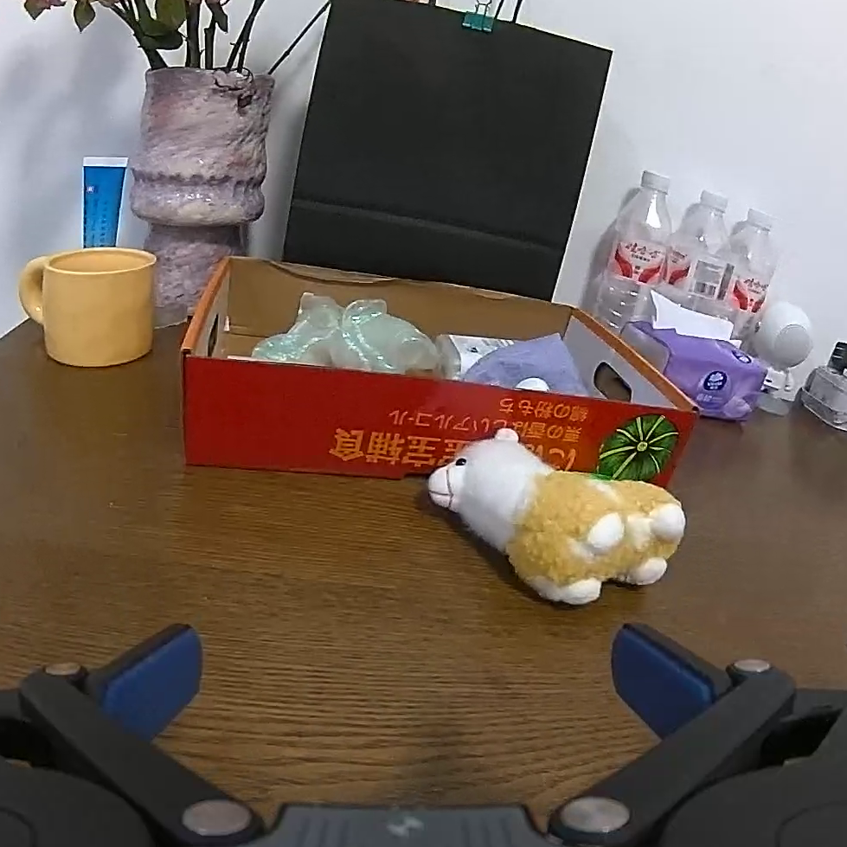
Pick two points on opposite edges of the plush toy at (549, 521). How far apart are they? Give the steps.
True span: about 14.0 cm
Edges: (431, 475), (666, 568)
Apparent span = sqrt((666 - 431)^2 + (568 - 475)^2) = 253 px
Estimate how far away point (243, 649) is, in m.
0.259
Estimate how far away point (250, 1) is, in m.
0.531
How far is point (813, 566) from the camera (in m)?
0.403
